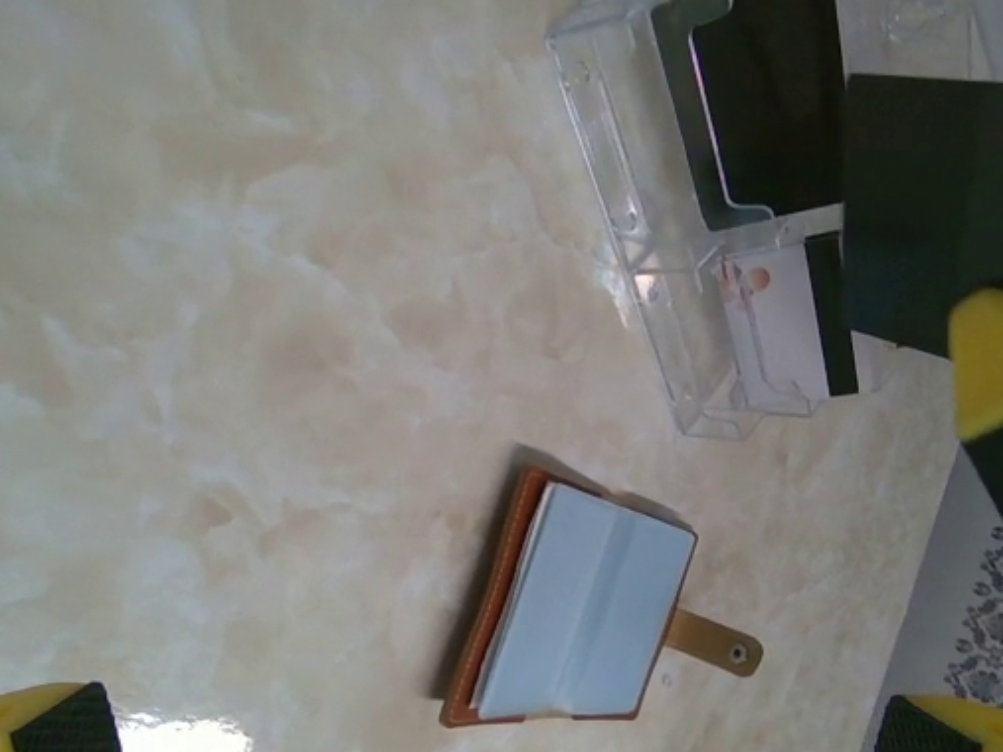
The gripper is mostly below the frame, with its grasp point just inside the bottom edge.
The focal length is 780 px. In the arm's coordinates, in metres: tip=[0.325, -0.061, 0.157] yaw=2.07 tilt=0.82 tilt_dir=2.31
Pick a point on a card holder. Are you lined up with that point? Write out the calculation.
Card holder: at (582, 606)
Where the gripper would land if it went straight down: (72, 470)
Error right in the picture ~ 0.189 m
Error up in the picture ~ -0.102 m
Picture right, in the arm's axes = (cos(yaw), sin(yaw)) = (cos(2.07), sin(2.07)) = (-0.479, 0.878)
Picture up, in the arm's axes = (-sin(yaw), cos(yaw)) = (-0.878, -0.479)
Move = error right * picture right + error up * picture up = 0.189 * (-0.479, 0.878) + (-0.102) * (-0.878, -0.479) = (-0.001, 0.215) m
Target = tip + move = (0.325, -0.061) + (-0.001, 0.215) = (0.324, 0.154) m
Distance to move = sqrt((-0.001)**2 + 0.215**2) = 0.215 m
Lined up (within 0.02 m)? 0.215 >= 0.02, so no
